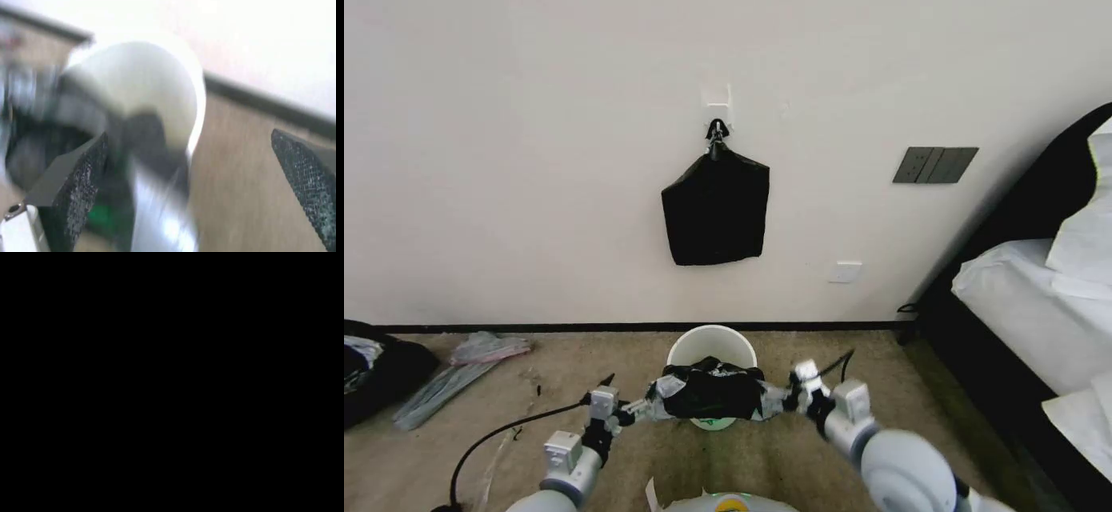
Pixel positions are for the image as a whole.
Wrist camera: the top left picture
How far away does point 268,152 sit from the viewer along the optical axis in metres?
0.525

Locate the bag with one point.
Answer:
(155, 180)

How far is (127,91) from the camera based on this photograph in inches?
17.19

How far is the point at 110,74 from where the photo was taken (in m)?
0.408

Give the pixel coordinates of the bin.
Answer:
(151, 88)

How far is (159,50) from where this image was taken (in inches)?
15.03

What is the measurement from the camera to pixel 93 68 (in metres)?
0.380

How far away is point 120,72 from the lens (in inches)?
16.27
